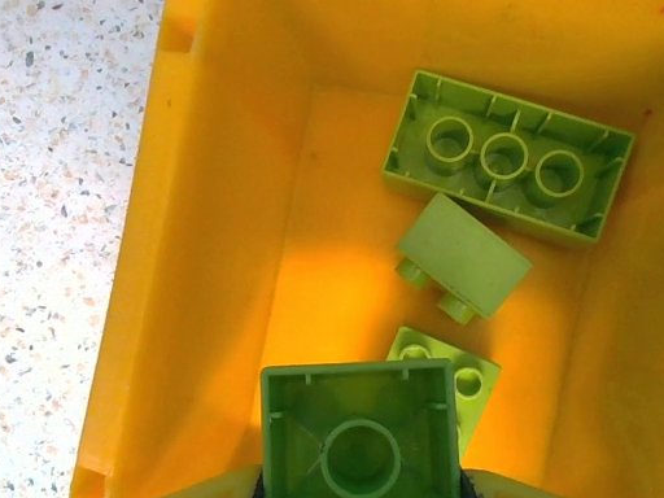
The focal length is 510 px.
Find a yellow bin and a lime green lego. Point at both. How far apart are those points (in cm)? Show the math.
Yellow bin: pixel (263, 230), depth ~ 14.6 cm
Lime green lego: pixel (541, 167), depth ~ 14.5 cm
Gap across the image ~ 8.2 cm
Depth gap = 14.6 - 14.5 = 0.1 cm
Total distance = sqrt(gap across the image**2 + depth gap**2) = sqrt(8.2**2 + 0.1**2) = 8.2 cm
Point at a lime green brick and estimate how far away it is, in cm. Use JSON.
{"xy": [475, 372], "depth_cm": 14.2}
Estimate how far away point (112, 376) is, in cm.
9.6
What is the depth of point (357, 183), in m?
0.17
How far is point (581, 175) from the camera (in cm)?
13.6
